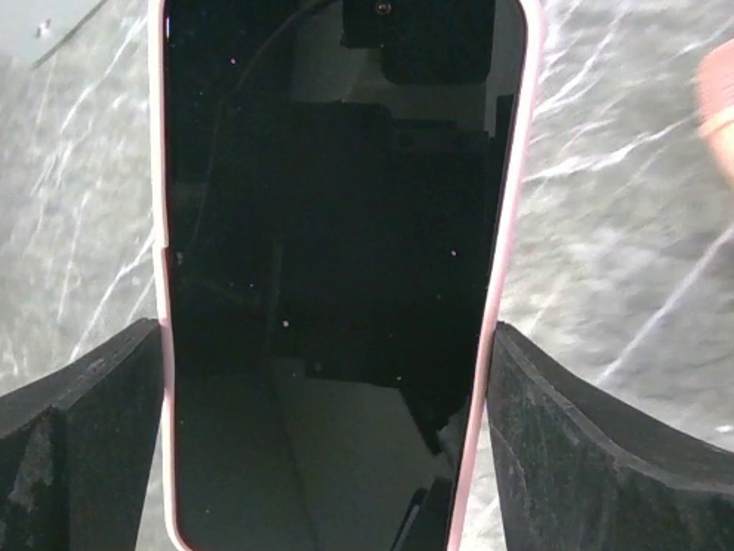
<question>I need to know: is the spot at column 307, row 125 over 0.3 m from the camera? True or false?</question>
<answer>False</answer>
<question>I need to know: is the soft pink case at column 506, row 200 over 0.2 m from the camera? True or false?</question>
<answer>False</answer>
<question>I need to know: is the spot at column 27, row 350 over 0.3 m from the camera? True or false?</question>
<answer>True</answer>
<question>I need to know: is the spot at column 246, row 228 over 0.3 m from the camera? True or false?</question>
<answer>False</answer>
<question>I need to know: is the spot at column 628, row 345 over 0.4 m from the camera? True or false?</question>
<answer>False</answer>
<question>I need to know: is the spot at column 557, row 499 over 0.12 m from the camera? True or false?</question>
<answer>False</answer>
